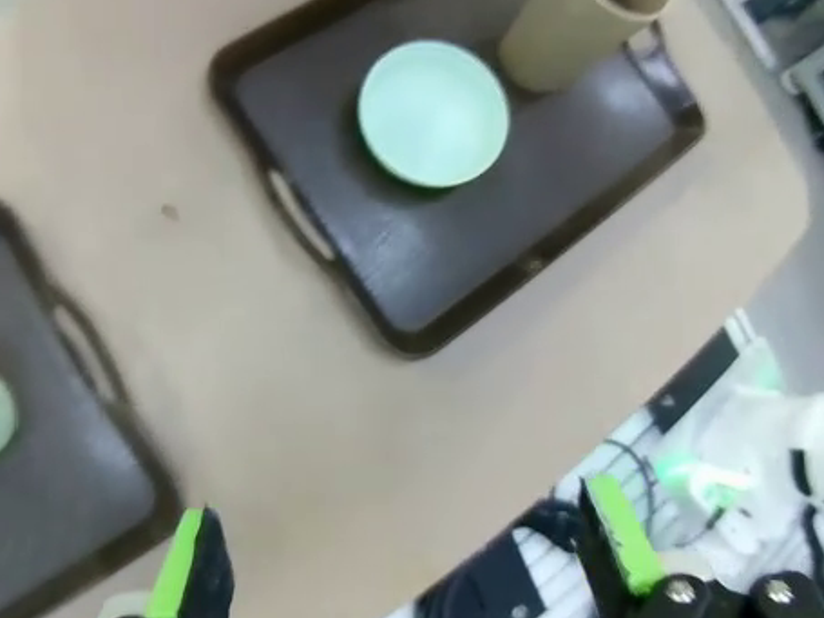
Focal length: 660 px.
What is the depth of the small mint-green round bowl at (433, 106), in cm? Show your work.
Physical span ≈ 11.7 cm
Edges: (359, 114), (507, 114)
Span in pixels = 507 − 359 = 148 px
Depth = focal length × physical span / span in pixels = 660 × 11.7 / 148 = 52.2 cm
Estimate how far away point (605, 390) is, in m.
0.58
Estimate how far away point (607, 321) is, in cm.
59.9
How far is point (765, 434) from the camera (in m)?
0.57
